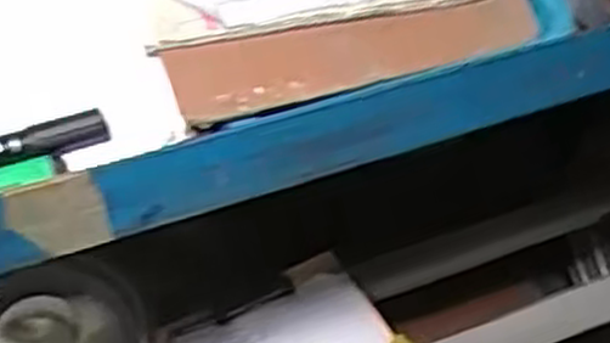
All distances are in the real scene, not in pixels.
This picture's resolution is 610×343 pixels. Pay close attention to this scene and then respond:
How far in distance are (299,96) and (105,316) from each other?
1.713ft

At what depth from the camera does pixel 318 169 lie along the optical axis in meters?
0.50

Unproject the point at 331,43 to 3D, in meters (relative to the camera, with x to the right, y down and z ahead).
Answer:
(0.014, -0.069, 0.501)

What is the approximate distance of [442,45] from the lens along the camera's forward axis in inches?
20.81

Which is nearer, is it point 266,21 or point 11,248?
point 11,248

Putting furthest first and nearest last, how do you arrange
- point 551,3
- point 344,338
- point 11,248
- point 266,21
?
point 344,338, point 551,3, point 266,21, point 11,248

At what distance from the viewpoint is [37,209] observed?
17.11 inches

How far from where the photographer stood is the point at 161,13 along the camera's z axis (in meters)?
0.47

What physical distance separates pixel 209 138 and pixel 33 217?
0.09 m

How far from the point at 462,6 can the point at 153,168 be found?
0.678ft

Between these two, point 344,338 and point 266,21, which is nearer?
point 266,21

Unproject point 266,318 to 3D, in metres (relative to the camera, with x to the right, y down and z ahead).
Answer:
(-0.044, 0.164, 1.066)

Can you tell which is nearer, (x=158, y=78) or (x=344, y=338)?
(x=158, y=78)

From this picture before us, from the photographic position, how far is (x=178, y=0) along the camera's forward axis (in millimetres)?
476

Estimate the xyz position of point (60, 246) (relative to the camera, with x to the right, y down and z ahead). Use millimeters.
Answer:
(-119, 36, 455)

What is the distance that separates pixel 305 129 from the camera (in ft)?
1.57

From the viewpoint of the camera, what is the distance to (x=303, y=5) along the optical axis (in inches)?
19.54

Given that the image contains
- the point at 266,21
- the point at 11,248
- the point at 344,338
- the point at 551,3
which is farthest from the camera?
the point at 344,338

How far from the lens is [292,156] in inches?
19.03

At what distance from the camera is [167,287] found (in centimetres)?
119.8

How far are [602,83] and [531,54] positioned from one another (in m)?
0.06

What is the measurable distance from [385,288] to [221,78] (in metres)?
0.75
